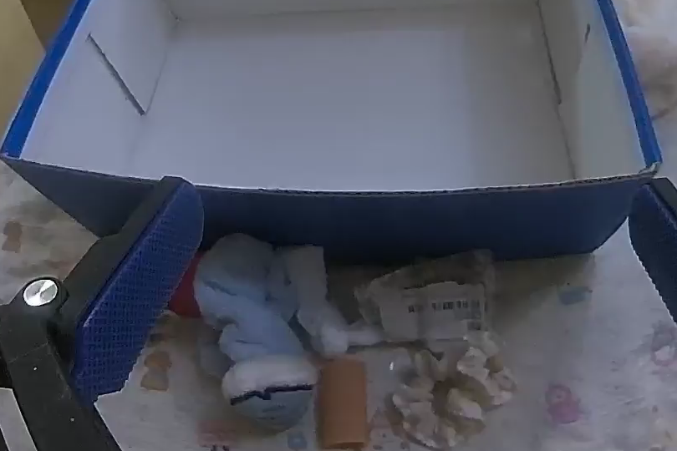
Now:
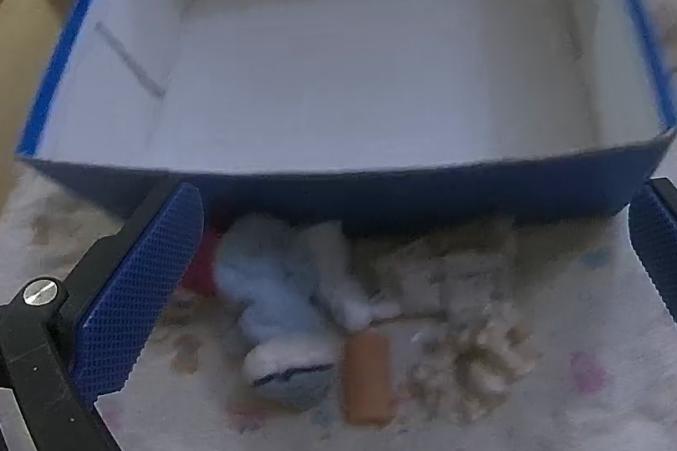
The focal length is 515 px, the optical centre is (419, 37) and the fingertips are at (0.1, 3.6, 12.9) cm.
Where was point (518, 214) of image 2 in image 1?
[497, 249]
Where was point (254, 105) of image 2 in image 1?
[237, 128]
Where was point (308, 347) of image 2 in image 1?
[290, 367]
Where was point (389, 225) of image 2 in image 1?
[367, 255]
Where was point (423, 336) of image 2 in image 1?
[400, 365]
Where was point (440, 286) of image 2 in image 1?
[418, 316]
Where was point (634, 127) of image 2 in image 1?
[616, 165]
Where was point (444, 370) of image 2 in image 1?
[422, 398]
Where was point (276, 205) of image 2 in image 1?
[262, 224]
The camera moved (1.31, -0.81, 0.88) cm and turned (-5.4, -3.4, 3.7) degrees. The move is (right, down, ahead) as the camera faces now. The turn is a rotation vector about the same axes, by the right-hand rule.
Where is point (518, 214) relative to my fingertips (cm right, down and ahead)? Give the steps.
Same point in image 1: (497, 249)
Lens distortion: too large to triangulate
Depth by eye ≈ 25.7 cm
Right of the camera ≈ 5.2 cm
Down from the camera ≈ 9.3 cm
From the fingertips = (right, down, depth) - fingertips = (5.2, 9.3, 25.7) - (0.1, 3.6, 12.9) = (5.1, 5.7, 12.8) cm
Is that point where the fingertips would close? no
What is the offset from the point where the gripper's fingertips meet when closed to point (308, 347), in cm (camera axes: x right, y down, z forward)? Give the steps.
Same point in image 1: (290, 367)
Lens distortion: too large to triangulate
Depth by eye ≈ 19.9 cm
Right of the camera ≈ -5.0 cm
Down from the camera ≈ 14.1 cm
From the fingertips = (right, down, depth) - fingertips = (-5.0, 14.1, 19.9) - (0.1, 3.6, 12.9) = (-5.1, 10.5, 7.0) cm
Is that point where the fingertips would close? no
